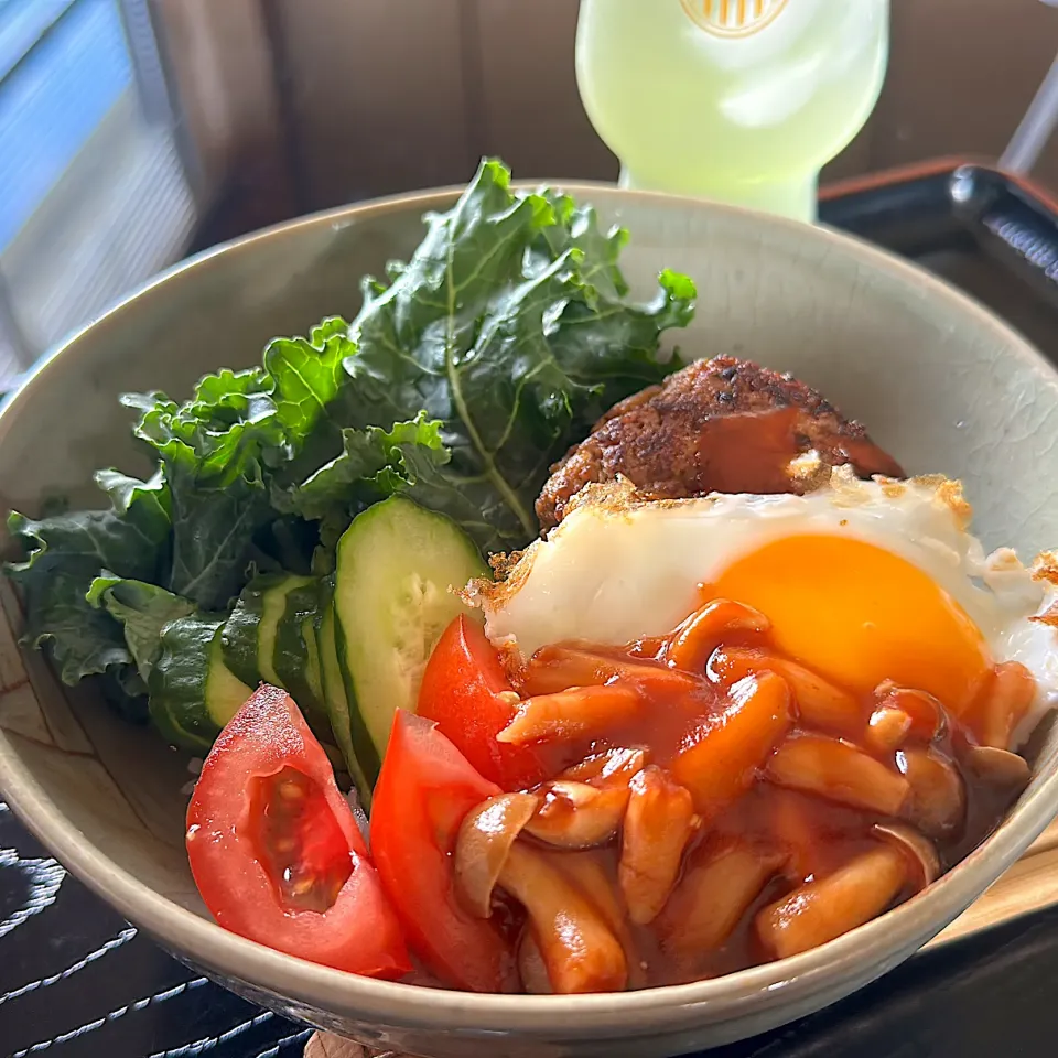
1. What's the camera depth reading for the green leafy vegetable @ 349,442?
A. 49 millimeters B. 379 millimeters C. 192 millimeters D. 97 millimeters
B.
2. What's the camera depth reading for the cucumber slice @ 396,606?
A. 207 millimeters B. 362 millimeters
B.
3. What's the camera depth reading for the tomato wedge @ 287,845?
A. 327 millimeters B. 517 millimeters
A.
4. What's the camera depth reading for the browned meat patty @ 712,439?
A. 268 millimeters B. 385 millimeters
B.
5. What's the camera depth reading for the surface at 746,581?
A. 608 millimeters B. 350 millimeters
B.
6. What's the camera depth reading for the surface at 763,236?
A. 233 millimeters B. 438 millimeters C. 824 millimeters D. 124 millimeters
B.
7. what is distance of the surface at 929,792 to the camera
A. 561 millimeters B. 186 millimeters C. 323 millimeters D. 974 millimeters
C.
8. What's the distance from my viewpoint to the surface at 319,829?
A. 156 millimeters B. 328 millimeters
B.
